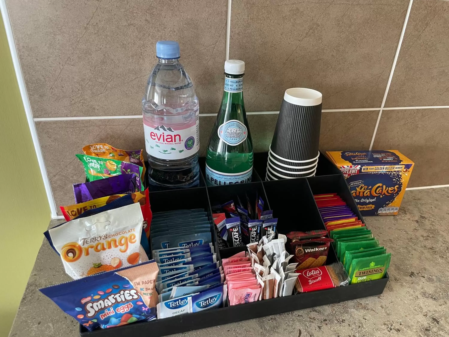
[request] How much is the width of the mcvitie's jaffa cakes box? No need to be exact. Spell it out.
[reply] Sixteen centimetres.
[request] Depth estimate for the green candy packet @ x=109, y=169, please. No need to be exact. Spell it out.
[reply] Seventy-three centimetres.
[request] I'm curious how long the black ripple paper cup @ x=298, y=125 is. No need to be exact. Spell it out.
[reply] Twelve centimetres.
